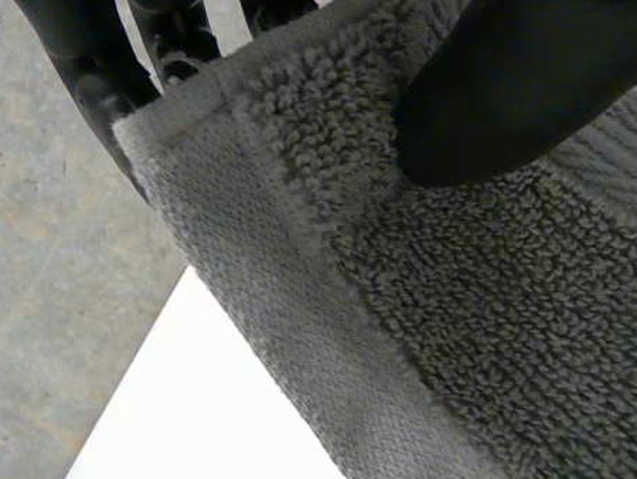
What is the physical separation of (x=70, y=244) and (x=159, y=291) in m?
0.098

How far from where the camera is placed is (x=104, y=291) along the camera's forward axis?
56.0cm

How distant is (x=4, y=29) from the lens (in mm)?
497

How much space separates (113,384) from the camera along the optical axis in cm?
57.2

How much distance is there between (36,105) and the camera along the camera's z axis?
0.515 meters

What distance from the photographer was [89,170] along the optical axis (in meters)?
0.541

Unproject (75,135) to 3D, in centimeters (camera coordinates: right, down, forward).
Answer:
(-23.1, -10.0, 53.2)

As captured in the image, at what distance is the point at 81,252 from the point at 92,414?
0.163 meters

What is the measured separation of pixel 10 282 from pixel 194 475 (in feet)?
0.956

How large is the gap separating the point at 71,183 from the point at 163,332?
0.167 m

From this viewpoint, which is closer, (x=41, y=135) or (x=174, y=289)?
(x=41, y=135)

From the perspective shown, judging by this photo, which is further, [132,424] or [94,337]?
[94,337]

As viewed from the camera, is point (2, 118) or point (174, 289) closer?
point (2, 118)

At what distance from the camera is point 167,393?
1.479 feet

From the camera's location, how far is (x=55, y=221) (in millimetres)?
534

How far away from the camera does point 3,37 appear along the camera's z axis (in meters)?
0.498

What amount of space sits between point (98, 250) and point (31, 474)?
8.86 inches

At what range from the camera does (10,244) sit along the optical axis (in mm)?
520

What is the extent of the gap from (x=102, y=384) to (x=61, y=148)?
0.237 m

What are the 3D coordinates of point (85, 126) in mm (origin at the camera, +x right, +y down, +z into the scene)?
(-223, -108, 535)

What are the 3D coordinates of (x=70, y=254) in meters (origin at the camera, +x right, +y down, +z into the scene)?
(-0.239, 0.014, 0.543)
